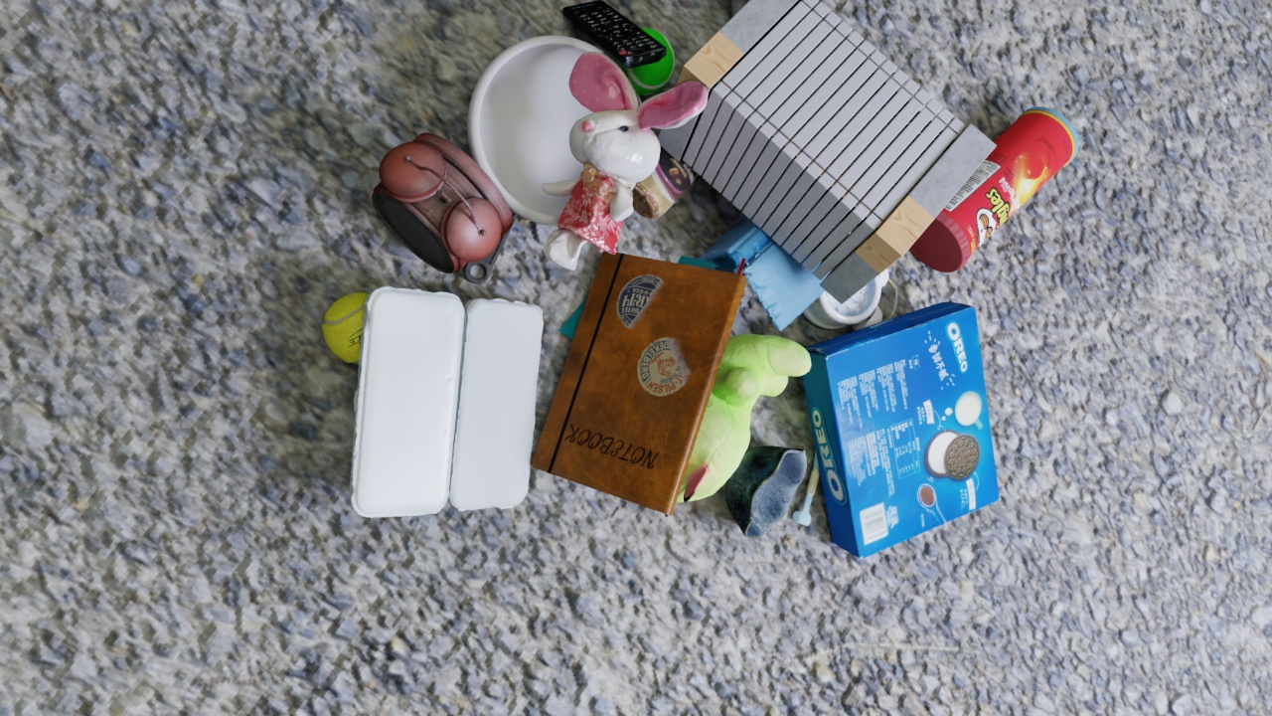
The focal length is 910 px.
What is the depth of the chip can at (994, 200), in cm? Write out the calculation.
Opposite edges: (918, 261), (1066, 119)
True size across the view ~ 23.6 cm
Apparent size = sqrt((1066 - 918)**2 + (261 - 119)**2) = 205 px
Distance = focal length * true size / apparent size = 910 * 23.6 / 205 = 104.8 cm
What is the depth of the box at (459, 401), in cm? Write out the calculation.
Opposite edges: (427, 290), (427, 515)
True size across the view ~ 21.0 cm
Apparent size = 515 - 290 = 225 px
Distance = focal length * true size / apparent size = 910 * 21.0 / 225 = 84.9 cm
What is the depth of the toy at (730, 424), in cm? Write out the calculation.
Opposite edges: (794, 341), (677, 500)
True size across the view ~ 19.8 cm
Apparent size = sqrt((794 - 677)**2 + (500 - 341)**2) = 197 px
Distance = focal length * true size / apparent size = 910 * 19.8 / 197 = 91.5 cm
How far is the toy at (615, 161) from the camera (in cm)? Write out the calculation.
Opposite edges: (621, 69), (562, 267)
True size across the view ~ 18.6 cm
Apparent size = sqrt((621 - 562)**2 + (267 - 69)**2) = 207 px
Distance = focal length * true size / apparent size = 910 * 18.6 / 207 = 81.8 cm
